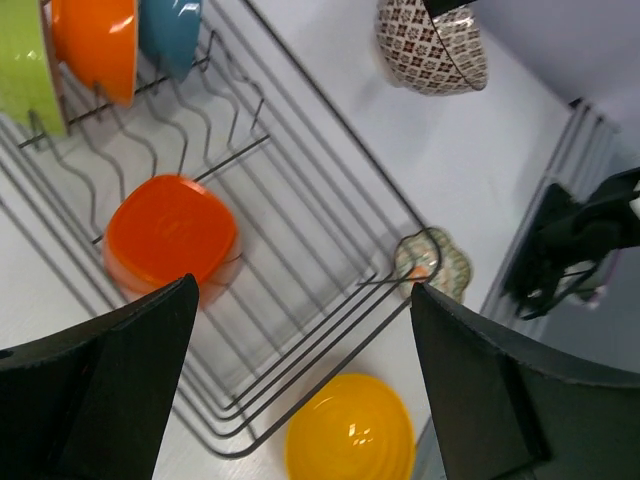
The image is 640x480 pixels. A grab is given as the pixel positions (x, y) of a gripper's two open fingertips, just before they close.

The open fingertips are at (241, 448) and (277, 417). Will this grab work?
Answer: No

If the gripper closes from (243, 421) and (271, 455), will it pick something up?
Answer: Yes

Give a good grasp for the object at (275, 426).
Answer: [[253, 410], [266, 455]]

